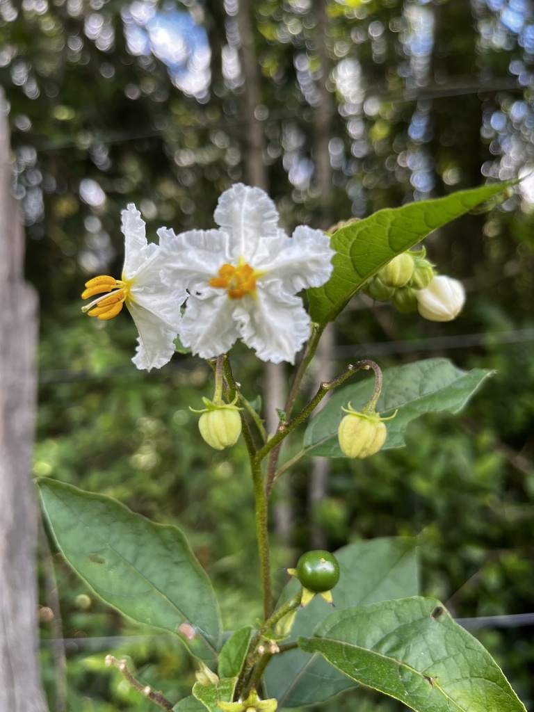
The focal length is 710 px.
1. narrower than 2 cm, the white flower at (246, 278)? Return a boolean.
False
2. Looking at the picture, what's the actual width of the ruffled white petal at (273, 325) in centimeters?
1.5 cm
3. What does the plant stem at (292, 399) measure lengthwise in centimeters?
4.3 cm
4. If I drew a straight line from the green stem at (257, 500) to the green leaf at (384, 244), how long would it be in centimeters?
6.6 cm
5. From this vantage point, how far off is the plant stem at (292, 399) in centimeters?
17.6 cm
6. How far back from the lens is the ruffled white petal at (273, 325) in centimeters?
15.2 cm
